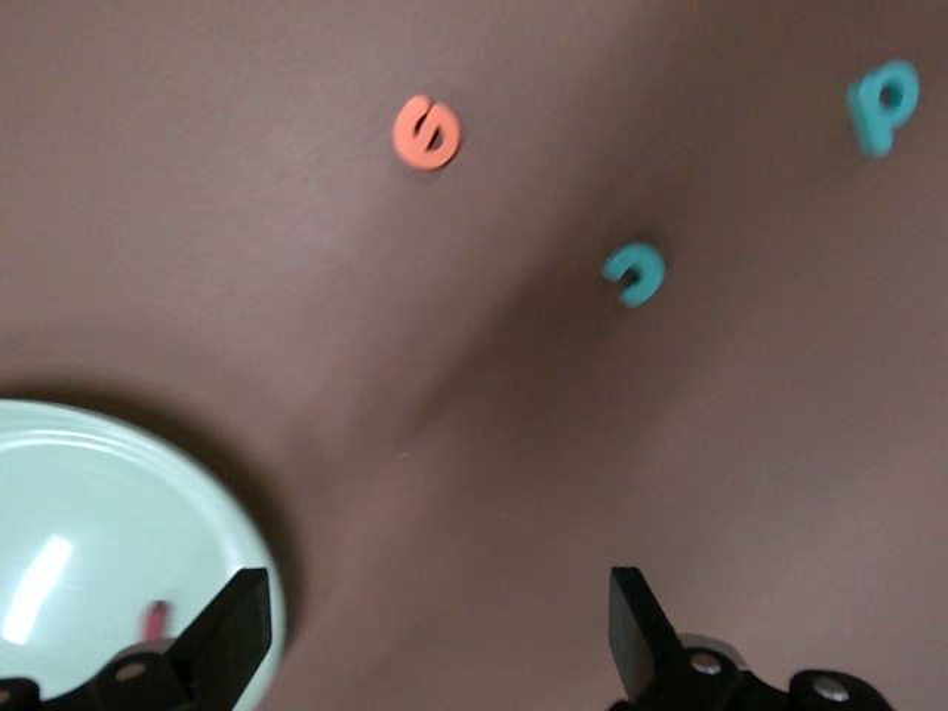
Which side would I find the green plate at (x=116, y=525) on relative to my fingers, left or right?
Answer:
Left, no doubt.
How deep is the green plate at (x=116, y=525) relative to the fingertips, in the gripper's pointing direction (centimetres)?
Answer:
That'd be 9.0 centimetres.
